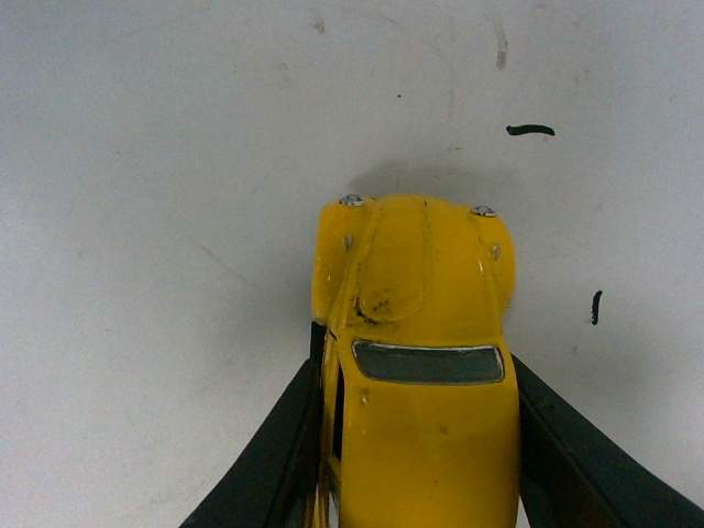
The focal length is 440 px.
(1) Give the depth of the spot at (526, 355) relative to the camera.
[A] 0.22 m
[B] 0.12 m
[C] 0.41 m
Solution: [B] 0.12 m
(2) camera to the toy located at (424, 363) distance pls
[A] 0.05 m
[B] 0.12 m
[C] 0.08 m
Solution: [C] 0.08 m
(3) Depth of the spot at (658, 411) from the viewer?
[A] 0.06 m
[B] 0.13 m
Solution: [B] 0.13 m
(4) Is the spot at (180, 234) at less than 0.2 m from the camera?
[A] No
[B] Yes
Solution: [B] Yes
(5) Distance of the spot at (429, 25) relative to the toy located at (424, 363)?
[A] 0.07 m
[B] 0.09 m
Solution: [B] 0.09 m
